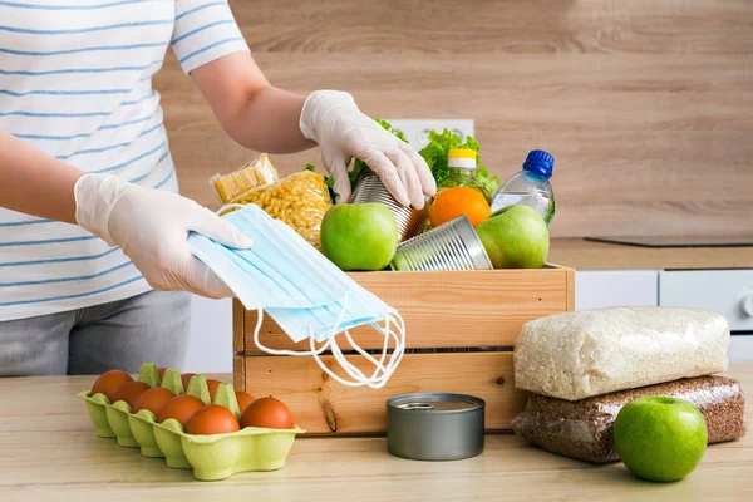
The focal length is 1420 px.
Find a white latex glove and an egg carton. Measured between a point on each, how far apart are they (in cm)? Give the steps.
White latex glove: at (154, 231), depth ≈ 124.4 cm
Egg carton: at (185, 444), depth ≈ 111.9 cm
Gap in the image plane ≈ 17.5 cm
Depth gap = 124.4 - 111.9 = 12.5 cm
Straight-line distance = √(gap in the image plane² + depth gap²) = √(17.5² + 12.5²) = 21.5 cm
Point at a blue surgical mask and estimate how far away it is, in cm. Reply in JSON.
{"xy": [301, 293], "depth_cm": 114.1}
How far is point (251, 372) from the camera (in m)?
1.250
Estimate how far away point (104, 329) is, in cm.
173.6
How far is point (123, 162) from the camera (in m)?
1.758
